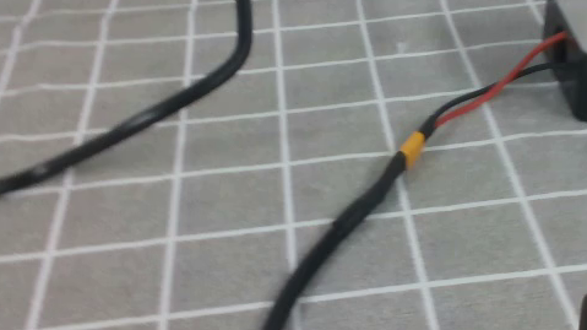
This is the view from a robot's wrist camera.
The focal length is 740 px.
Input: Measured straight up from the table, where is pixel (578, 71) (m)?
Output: Its height is 0.023 m.
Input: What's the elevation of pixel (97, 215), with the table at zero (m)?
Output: It's 0.000 m up.
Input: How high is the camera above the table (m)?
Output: It's 0.218 m up.
